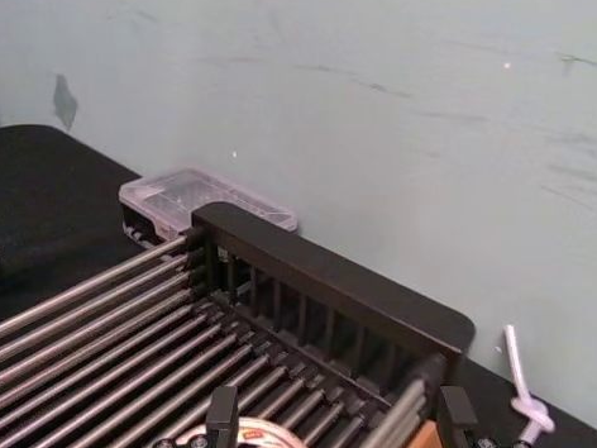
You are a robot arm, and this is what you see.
The segment joining the spot at pixel (38, 163) and the white tape at pixel (290, 447) has a length of 53.0 cm.
The segment joining the spot at pixel (206, 87) and the spot at pixel (177, 238) has a length of 19.4 cm.
The segment joining the spot at pixel (184, 386) and the spot at pixel (447, 225) has a length of 21.6 cm.
The segment joining the spot at pixel (28, 270) and the spot at pixel (206, 147) has a length of 20.3 cm.
For the white tape at pixel (290, 447) versus the spot at pixel (206, 147), closer to the camera is the white tape at pixel (290, 447).
In this image, the depth of the spot at pixel (28, 270) is roughly 45.0 cm.
Seen from the camera, of the spot at pixel (38, 163) and the spot at pixel (177, 238) the further one is the spot at pixel (38, 163).
In the comparison between the spot at pixel (206, 87) and the spot at pixel (184, 386), the closer to the camera is the spot at pixel (184, 386).
